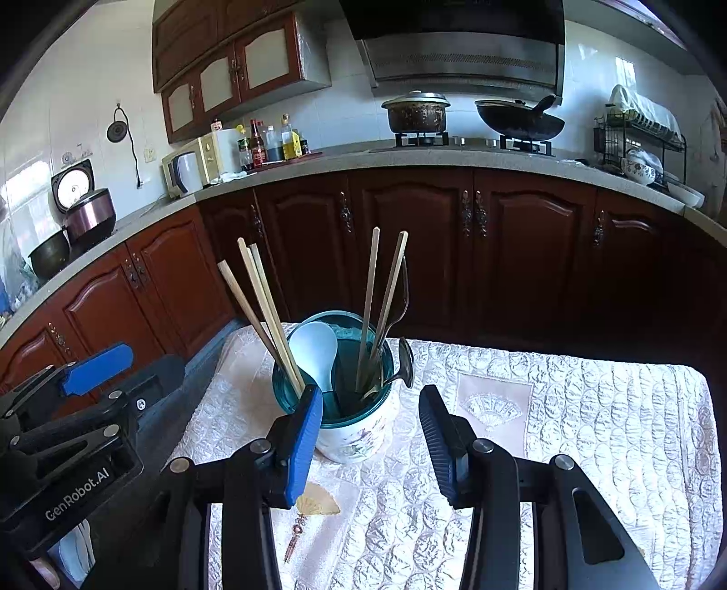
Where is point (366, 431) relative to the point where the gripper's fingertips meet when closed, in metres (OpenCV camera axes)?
(-0.001, 0.069, 0.130)

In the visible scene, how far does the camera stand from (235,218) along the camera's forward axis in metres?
1.07

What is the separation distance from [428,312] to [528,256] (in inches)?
16.96

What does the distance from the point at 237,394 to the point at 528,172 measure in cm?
88.3

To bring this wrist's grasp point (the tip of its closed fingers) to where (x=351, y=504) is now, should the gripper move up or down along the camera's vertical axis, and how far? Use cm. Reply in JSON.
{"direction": "down", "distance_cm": 16.6}

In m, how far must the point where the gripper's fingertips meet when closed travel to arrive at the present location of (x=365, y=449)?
0.19

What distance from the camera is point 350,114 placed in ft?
3.73

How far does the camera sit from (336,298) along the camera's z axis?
1.16 metres

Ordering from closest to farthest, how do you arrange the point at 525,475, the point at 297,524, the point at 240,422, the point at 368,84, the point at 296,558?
the point at 525,475 < the point at 296,558 < the point at 297,524 < the point at 240,422 < the point at 368,84

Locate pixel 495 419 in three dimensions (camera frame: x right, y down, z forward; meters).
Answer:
(0.164, 0.123, 0.313)

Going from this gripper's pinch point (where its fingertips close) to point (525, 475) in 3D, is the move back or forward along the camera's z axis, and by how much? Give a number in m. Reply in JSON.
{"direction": "back", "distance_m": 0.066}

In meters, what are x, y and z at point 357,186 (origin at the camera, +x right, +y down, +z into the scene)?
(-0.028, -0.445, 0.838)

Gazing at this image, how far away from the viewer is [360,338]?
310mm

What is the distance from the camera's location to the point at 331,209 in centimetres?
91.7

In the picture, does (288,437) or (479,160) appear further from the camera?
(479,160)

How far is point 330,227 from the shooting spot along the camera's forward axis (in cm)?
96.5

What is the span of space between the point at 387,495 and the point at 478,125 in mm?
1404

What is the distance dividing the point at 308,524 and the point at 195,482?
254mm

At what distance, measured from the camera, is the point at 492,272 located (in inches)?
33.64

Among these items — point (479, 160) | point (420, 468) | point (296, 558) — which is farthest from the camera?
point (479, 160)

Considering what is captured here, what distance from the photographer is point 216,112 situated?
1.02m

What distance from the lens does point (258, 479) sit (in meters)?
0.06

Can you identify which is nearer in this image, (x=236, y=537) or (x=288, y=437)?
(x=236, y=537)

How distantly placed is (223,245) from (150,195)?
2.470ft

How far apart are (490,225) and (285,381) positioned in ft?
2.50

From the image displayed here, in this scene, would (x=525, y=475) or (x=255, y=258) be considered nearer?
(x=525, y=475)

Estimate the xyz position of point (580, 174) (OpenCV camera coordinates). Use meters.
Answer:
(0.609, -0.421, 0.539)
